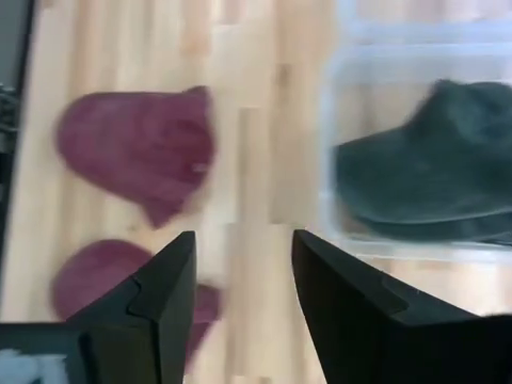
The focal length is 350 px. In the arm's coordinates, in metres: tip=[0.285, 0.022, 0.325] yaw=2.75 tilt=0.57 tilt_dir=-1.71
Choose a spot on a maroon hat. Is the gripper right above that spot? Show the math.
Maroon hat: at (136, 143)
Where the gripper would land: (268, 259)
Error right in the image ≈ -0.160 m
Error up in the image ≈ 0.141 m
Image right, in the arm's axes = (cos(yaw), sin(yaw)) = (cos(2.75), sin(2.75)) = (-0.924, 0.382)
Image up, in the arm's axes = (-sin(yaw), cos(yaw)) = (-0.382, -0.924)
Move = error right · image right + error up · image up = -0.160 · (-0.924, 0.382) + 0.141 · (-0.382, -0.924) = (0.094, -0.191) m
Goal = tip + move = (0.285, 0.022) + (0.094, -0.191) = (0.379, -0.169) m
Length of the move = √(0.094² + (-0.191)²) = 0.213 m
Lined up (within 0.02 m)? 0.213 ≥ 0.02, so no
